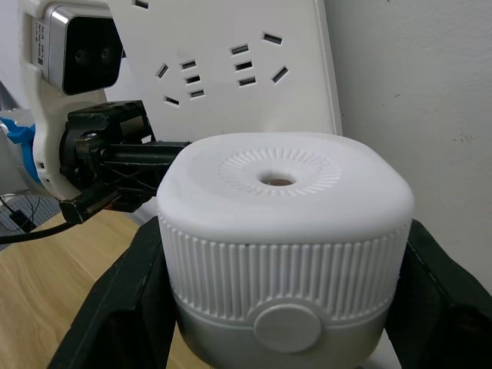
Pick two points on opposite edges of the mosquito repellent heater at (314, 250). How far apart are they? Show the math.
Actual size ~ 5.2 cm
Endpoints: (164, 250), (403, 250)
Apparent size = 403 - 164 = 239 px
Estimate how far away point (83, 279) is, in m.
0.435
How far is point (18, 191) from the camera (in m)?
0.183
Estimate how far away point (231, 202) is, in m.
0.061
